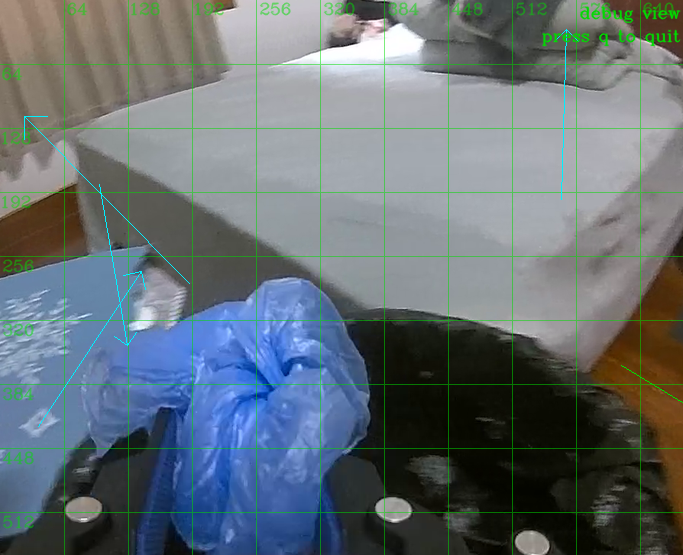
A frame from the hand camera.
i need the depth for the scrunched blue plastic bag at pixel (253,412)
It's 0.107 m away.
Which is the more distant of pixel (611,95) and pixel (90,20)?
Pixel (90,20), I'd say.
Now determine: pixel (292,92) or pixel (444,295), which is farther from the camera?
My answer is pixel (292,92).
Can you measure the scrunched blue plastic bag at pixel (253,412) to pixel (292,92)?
I get 1.340 m.
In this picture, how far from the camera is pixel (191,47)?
Roughly 2.075 m.
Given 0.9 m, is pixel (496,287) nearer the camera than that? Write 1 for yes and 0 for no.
1
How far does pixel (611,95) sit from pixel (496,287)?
My estimate is 0.987 m.
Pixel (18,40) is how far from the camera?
1.513 m or so.
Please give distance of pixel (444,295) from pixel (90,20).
I get 2.112 m.
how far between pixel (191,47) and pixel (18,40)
It comes to 0.861 m.
